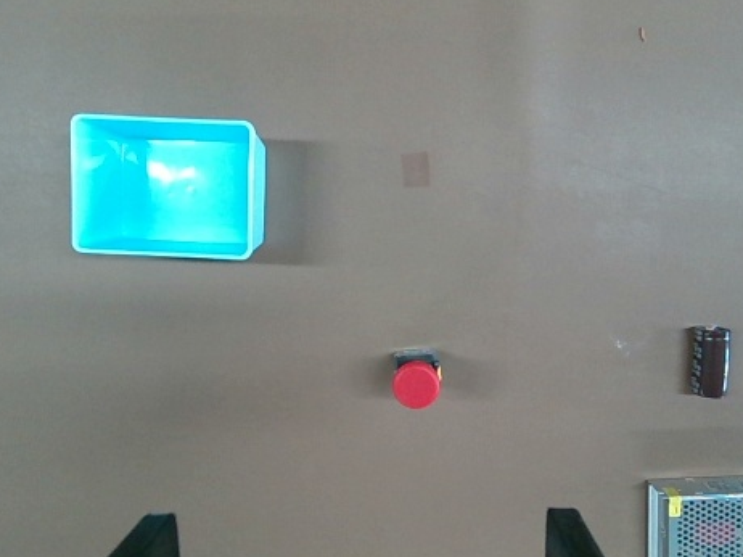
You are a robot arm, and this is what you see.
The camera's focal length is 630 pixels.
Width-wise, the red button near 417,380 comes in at 38 millimeters.
